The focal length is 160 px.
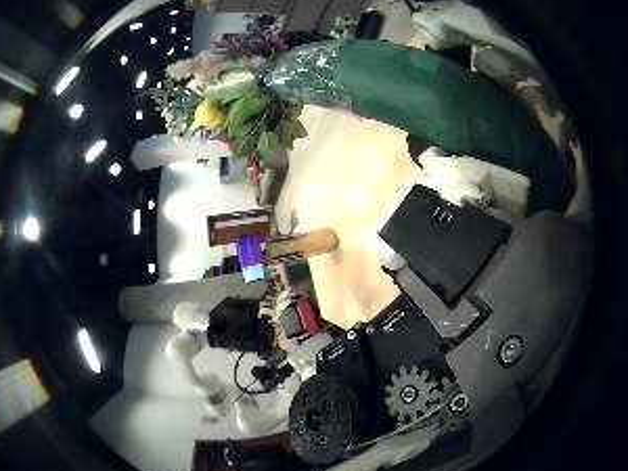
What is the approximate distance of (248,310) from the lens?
311 millimetres

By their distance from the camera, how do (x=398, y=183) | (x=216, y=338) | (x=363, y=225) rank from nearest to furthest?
(x=216, y=338) → (x=398, y=183) → (x=363, y=225)

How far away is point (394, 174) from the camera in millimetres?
398

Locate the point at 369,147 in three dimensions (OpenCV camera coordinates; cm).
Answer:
(18.5, -28.6, 46.4)

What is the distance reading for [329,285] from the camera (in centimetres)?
80.8

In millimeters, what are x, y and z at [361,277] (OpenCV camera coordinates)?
(176, 156, 574)

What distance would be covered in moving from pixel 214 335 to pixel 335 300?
0.599m

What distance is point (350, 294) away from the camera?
0.643 m

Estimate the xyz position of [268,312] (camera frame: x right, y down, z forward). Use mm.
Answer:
(-96, 170, 318)

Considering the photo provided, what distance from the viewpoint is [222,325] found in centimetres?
28.6

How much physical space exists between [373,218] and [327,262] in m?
0.390

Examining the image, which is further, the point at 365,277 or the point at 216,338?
the point at 365,277

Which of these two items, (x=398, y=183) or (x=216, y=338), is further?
(x=398, y=183)

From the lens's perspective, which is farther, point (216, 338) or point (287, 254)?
point (287, 254)

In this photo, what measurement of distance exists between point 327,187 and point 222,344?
2.343 ft

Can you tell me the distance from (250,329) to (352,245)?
458mm

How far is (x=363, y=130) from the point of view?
1.547ft

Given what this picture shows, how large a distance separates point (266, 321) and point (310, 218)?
721mm

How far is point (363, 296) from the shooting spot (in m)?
0.569

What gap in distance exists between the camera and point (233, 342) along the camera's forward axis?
26.4 centimetres

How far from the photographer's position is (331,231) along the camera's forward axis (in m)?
0.662

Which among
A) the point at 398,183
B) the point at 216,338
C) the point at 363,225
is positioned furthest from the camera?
the point at 363,225

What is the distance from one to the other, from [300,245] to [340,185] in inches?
11.91
